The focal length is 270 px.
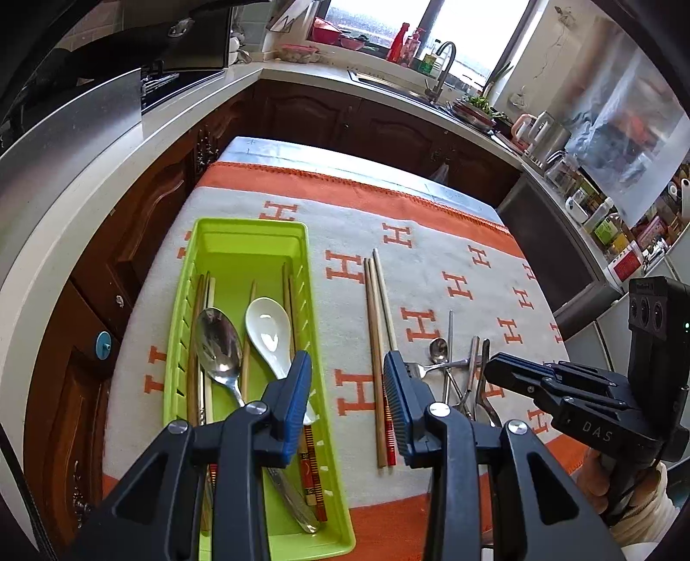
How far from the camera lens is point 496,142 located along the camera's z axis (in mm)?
880

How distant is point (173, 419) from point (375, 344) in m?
0.197

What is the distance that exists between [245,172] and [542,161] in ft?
4.076

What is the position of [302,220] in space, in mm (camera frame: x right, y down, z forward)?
(-55, -97, 344)

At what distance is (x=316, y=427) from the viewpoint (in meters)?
0.180

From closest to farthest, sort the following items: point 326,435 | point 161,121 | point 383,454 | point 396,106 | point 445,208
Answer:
point 326,435, point 383,454, point 161,121, point 445,208, point 396,106

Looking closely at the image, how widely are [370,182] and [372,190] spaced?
0.112 ft

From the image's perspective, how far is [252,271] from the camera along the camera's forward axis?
0.271 meters

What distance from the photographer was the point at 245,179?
36.0cm

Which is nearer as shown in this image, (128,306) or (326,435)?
(326,435)

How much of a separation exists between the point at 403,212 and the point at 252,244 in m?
0.264

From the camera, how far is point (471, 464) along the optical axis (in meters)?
0.052

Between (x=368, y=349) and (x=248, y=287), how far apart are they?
0.137m

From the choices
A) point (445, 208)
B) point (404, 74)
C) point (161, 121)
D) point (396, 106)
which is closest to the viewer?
point (161, 121)

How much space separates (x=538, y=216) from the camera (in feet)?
2.580

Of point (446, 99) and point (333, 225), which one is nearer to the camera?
point (333, 225)

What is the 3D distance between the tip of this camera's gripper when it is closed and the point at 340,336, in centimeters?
13.2

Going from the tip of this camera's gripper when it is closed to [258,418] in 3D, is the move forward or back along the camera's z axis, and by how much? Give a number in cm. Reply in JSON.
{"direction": "back", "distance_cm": 5.7}

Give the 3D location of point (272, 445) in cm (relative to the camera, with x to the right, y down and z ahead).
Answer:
(-2.1, 4.5, 6.7)

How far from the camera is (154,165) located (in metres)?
0.275

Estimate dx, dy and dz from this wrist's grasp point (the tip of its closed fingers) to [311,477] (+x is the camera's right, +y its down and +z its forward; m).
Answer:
(-0.025, 0.109, 0.040)

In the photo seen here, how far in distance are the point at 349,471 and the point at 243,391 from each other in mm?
111

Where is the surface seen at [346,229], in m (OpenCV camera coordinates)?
(0.004, -0.087, 0.357)

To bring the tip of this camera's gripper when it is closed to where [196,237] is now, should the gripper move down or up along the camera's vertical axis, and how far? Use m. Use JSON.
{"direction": "up", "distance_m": 0.090}

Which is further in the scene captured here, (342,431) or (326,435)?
(342,431)

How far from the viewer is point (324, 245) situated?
1.078ft

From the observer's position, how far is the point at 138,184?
250mm
